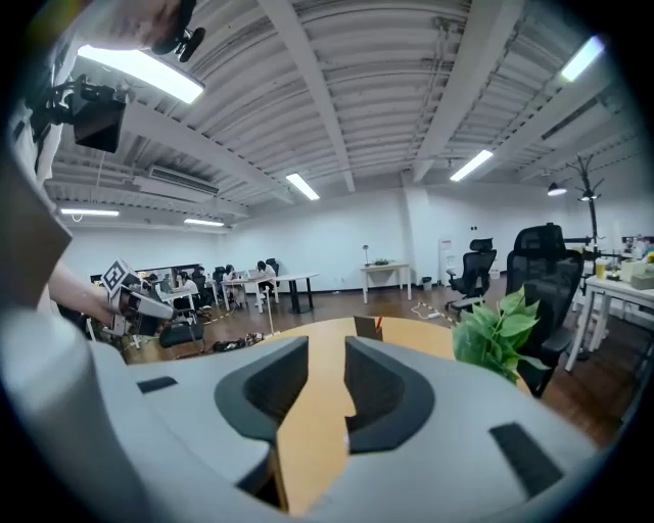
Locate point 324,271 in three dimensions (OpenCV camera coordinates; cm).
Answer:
(-2.7, 32.0, 429.0)

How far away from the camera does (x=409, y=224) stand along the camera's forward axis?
359.6 centimetres

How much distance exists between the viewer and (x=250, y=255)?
491.9cm

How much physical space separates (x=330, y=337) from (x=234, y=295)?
399.9 cm

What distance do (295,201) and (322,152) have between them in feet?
6.551

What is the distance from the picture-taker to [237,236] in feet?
16.520

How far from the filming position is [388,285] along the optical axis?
12.659ft

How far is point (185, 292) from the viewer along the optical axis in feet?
8.085

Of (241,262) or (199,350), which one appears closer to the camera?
(199,350)

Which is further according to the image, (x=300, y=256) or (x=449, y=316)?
(x=300, y=256)

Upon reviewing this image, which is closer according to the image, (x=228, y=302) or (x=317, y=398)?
(x=317, y=398)

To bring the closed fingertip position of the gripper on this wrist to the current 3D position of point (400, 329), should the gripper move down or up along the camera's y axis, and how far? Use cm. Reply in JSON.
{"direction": "down", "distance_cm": 27.6}

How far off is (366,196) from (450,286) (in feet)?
10.152

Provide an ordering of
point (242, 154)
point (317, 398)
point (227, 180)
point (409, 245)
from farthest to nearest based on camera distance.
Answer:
point (409, 245) > point (227, 180) > point (242, 154) > point (317, 398)

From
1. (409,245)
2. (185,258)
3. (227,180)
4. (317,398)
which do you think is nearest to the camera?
(317,398)

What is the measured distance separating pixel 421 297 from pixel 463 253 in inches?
78.61

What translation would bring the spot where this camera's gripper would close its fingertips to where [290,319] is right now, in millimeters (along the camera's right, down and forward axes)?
(-661, 1095, 2715)

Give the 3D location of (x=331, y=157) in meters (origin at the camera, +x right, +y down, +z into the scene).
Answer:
(0.125, -2.051, 2.759)

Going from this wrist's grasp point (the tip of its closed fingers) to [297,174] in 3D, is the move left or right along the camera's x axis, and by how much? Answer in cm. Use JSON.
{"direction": "left", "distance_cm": 42.7}

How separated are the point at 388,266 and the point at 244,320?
3.190 meters

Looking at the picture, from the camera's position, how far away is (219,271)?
4.051m

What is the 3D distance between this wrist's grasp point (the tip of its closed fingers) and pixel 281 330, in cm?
263.3

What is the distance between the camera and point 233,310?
3.653m

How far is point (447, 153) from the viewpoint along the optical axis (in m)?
2.440

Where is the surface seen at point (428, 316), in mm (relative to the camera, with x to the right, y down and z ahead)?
(1577, 862, 2017)

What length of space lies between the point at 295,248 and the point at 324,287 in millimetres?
1406

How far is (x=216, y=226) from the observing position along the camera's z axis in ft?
15.188
